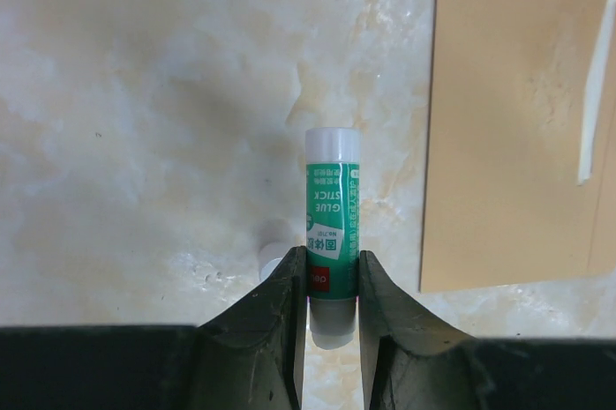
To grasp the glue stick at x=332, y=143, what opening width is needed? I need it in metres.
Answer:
Roughly 0.018 m
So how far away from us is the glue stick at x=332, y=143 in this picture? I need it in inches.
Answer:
Roughly 5.1 in
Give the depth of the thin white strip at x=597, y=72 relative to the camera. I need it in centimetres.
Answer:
Roughly 19.7 cm
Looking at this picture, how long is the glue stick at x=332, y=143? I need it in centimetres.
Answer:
Roughly 7.8 cm
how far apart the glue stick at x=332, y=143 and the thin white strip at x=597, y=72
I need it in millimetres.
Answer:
Roughly 162 mm
